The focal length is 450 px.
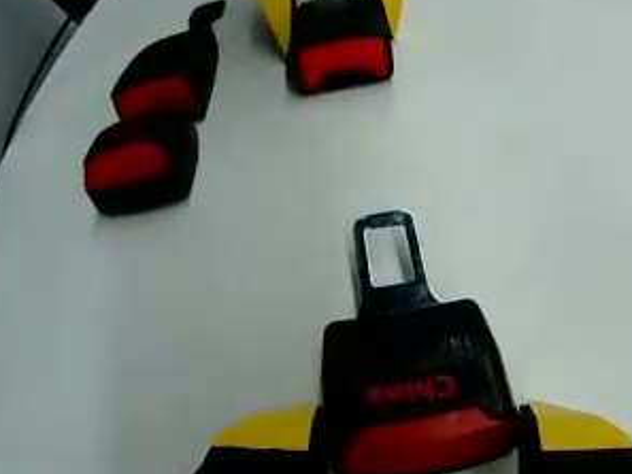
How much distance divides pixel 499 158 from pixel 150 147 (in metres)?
0.150

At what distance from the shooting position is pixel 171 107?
0.723 feet

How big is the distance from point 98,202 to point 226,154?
0.219ft

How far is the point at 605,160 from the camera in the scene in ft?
0.535

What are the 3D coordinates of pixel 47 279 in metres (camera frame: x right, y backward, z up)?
(-0.136, -0.197, -0.022)

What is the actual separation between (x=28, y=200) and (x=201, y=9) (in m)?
0.198

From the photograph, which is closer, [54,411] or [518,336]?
[518,336]

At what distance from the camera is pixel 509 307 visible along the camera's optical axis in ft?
0.456

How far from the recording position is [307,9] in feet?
0.771

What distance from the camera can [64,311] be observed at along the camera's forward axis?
0.183 meters

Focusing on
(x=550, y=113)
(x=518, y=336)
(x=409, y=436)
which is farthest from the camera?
(x=550, y=113)

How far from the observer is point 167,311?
170mm

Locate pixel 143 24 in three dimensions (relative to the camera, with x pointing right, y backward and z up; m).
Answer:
(-0.161, -0.349, 0.182)

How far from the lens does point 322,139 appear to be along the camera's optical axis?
20.6 centimetres

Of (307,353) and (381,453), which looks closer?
(381,453)

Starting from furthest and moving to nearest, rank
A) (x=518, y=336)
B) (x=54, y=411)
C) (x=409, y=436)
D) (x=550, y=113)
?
(x=550, y=113)
(x=54, y=411)
(x=518, y=336)
(x=409, y=436)

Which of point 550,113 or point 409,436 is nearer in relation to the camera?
point 409,436

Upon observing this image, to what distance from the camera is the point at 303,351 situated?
5.85 inches

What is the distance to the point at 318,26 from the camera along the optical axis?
0.710 ft

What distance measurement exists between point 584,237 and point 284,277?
114 mm

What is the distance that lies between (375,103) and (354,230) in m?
0.080

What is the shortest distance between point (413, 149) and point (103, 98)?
22.5 centimetres

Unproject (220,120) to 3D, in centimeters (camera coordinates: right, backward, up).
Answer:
(-5.3, -23.3, 6.1)
